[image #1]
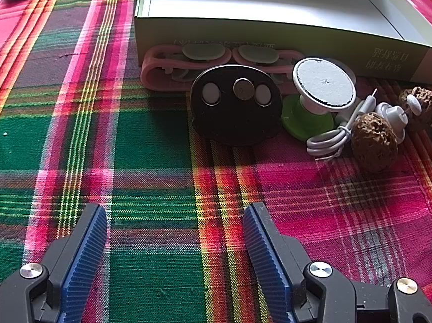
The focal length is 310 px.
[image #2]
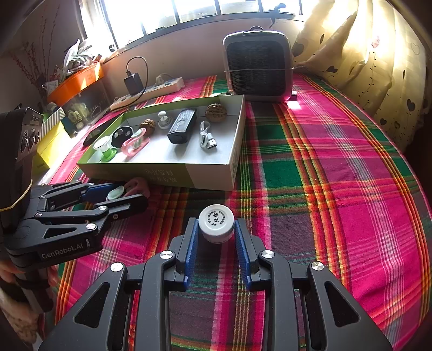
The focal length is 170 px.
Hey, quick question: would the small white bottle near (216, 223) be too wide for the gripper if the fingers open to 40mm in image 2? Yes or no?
No.

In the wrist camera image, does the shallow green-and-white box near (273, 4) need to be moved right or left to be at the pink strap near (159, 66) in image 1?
Left.

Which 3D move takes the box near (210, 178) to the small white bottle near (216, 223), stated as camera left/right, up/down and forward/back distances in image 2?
Right: 5mm, down: 33mm and back: 29mm.

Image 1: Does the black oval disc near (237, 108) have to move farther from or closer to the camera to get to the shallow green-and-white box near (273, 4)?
Farther.

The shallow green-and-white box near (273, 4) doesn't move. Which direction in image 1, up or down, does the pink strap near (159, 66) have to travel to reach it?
Up.

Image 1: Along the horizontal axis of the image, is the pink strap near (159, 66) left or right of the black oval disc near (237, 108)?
Left.

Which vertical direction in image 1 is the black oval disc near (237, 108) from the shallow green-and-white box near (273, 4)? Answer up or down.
Down.

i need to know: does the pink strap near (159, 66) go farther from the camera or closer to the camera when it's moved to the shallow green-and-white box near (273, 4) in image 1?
Farther.

